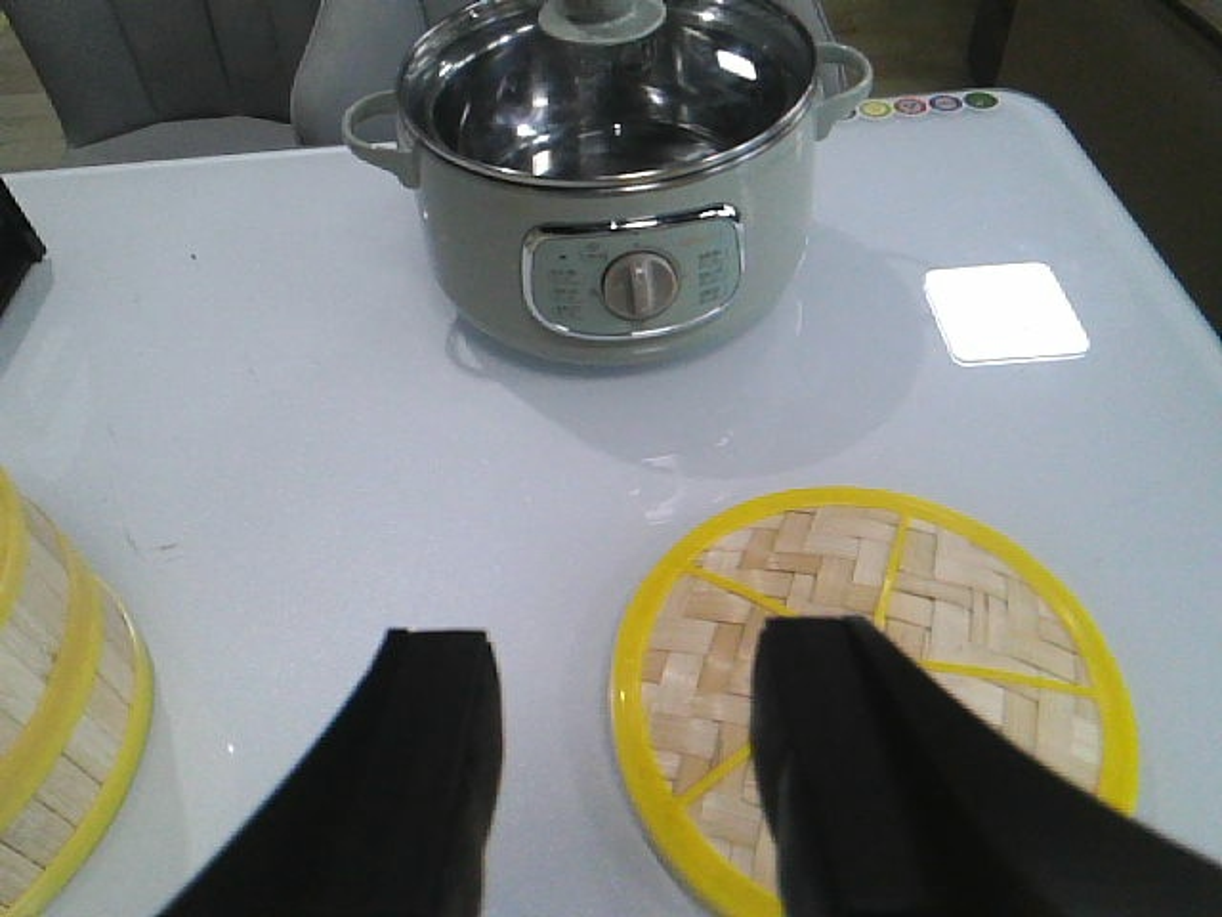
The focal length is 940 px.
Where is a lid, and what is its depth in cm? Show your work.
Location: (520, 90)
Endpoints: (400, 93), (812, 93)
Span in the image = 812 - 400 = 412 px
True span: about 22.8 cm
Depth = focal length * true span / span in the image = 940 * 22.8 / 412 = 52.0 cm
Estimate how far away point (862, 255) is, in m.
0.64
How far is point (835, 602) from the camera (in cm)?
42.2
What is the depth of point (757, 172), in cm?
49.0
